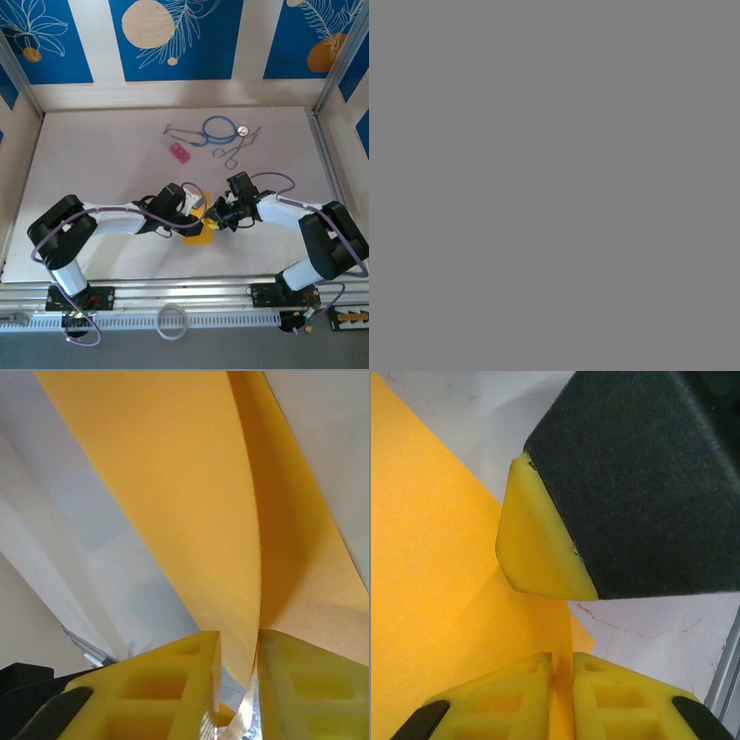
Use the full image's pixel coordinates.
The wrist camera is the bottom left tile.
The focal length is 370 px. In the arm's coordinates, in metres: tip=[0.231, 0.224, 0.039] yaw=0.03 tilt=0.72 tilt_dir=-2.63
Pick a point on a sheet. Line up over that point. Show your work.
Sheet: at (171, 461)
Spot straight below the gripper: (294, 581)
Gap right in the picture ~ -0.047 m
Gap up in the picture ~ 0.022 m
Picture right, in the arm's axes = (cos(yaw), sin(yaw)) = (cos(0.03), sin(0.03)) = (1.000, 0.030)
Picture up, in the arm's axes = (-sin(yaw), cos(yaw)) = (-0.030, 1.000)
Move = gap right * picture right + gap up * picture up = -0.047 * (1.000, 0.030) + 0.022 * (-0.030, 1.000) = (-0.048, 0.021) m
Goal = tip + move = (0.231, 0.224) + (-0.048, 0.021) = (0.183, 0.245) m
Distance to move = sqrt((-0.048)**2 + 0.021**2) = 0.052 m
Lined up before moving (within 0.02 m)? 0.052 >= 0.02, so no
